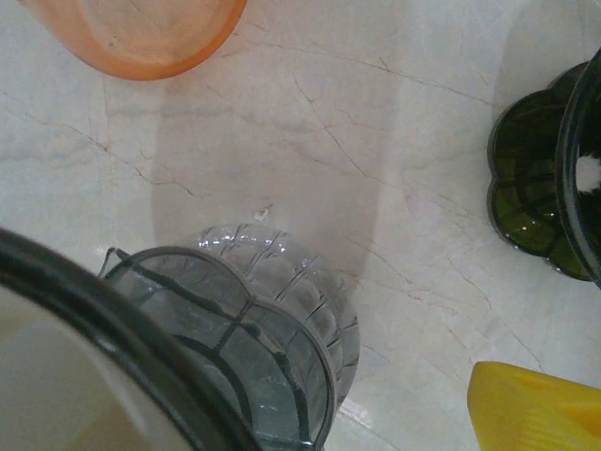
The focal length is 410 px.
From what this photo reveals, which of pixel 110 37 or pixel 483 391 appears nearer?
pixel 483 391

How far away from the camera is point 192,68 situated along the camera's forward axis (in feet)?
0.665

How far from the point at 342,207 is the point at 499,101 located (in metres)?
0.089

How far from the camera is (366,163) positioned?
19.8cm

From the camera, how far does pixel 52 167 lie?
8.46 inches

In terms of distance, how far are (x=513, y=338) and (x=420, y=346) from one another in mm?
46

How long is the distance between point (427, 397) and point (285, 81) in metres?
0.175

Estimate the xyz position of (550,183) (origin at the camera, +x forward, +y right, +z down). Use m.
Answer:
(0.176, 0.111, -0.018)

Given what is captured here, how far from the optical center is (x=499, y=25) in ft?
0.611

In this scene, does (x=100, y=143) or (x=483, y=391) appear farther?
(x=100, y=143)

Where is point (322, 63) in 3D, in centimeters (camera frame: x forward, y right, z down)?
(19.6, 1.1, -7.8)

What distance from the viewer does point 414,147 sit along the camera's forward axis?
0.195 m

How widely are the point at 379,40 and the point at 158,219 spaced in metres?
0.141

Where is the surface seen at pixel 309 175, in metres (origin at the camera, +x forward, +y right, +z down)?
(0.201, 0.004, -0.025)

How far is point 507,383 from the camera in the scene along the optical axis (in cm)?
7.6

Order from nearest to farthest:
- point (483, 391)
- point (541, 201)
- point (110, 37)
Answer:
point (483, 391) < point (541, 201) < point (110, 37)

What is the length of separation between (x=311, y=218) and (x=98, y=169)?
0.376ft

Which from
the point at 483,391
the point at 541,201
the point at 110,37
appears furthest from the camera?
the point at 110,37

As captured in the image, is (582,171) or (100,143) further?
(100,143)

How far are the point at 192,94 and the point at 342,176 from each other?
85 millimetres

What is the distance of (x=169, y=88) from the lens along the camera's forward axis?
20.5 centimetres

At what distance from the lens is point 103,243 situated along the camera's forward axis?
215 mm

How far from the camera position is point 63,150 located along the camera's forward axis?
0.214m
